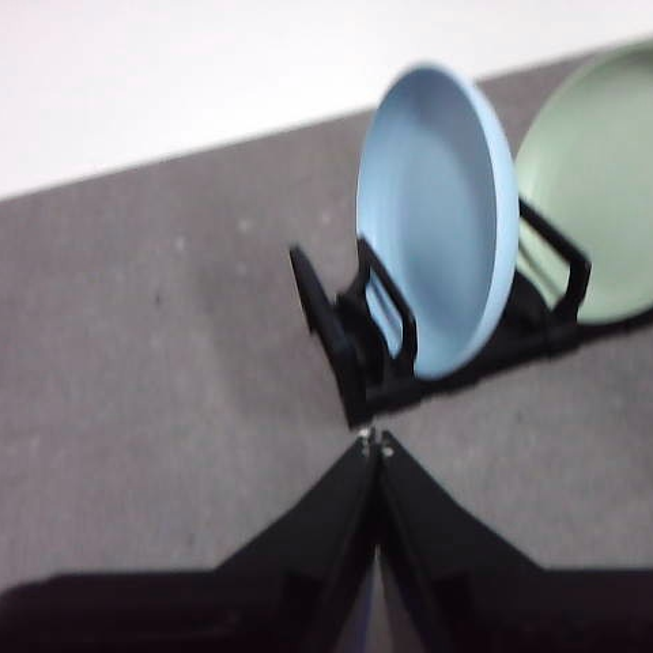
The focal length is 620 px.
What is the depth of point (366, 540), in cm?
10.6
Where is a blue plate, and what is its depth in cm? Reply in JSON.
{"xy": [437, 184], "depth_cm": 41.7}
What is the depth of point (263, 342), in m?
0.491
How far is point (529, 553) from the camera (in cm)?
34.3
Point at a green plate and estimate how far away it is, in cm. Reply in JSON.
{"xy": [633, 157], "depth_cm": 45.8}
